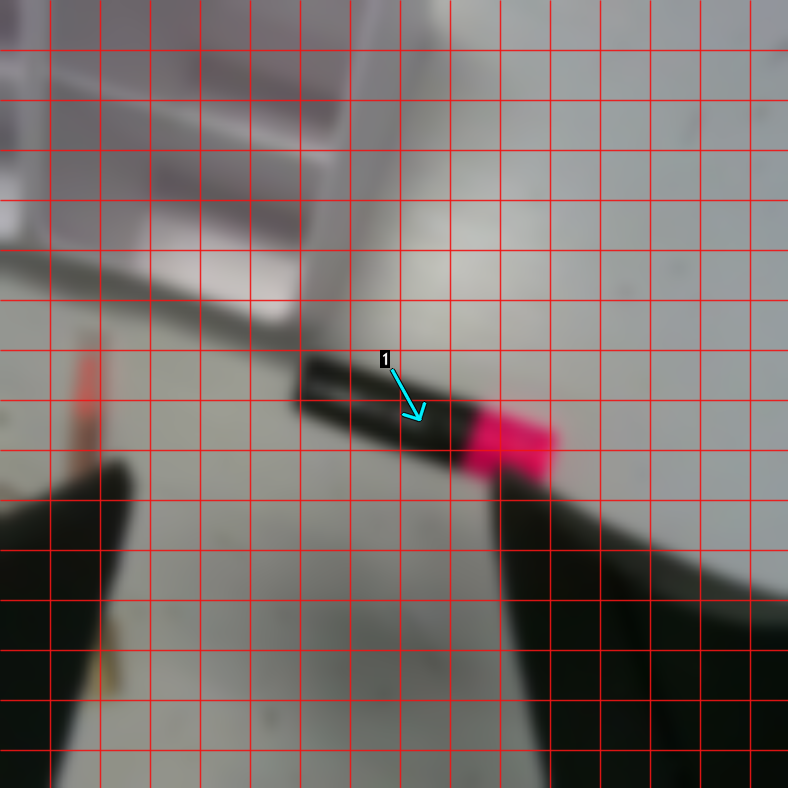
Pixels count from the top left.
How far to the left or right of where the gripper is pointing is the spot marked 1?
right 3.9 cm
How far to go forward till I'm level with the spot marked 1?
7.5 cm
